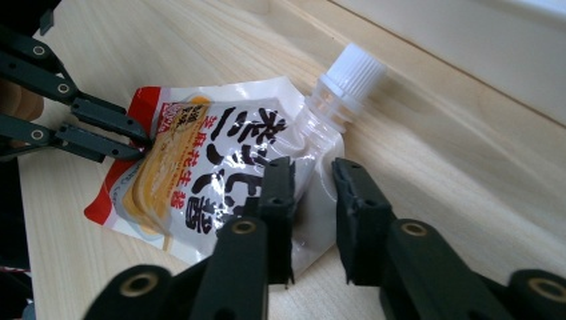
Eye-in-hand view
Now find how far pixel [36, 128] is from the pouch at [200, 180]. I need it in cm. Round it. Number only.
10

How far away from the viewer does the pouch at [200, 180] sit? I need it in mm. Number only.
126

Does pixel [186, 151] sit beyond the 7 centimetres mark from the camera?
yes

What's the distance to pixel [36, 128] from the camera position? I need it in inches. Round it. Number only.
6

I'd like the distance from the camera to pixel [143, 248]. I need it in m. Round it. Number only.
0.16

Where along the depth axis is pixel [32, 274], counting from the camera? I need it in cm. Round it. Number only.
20

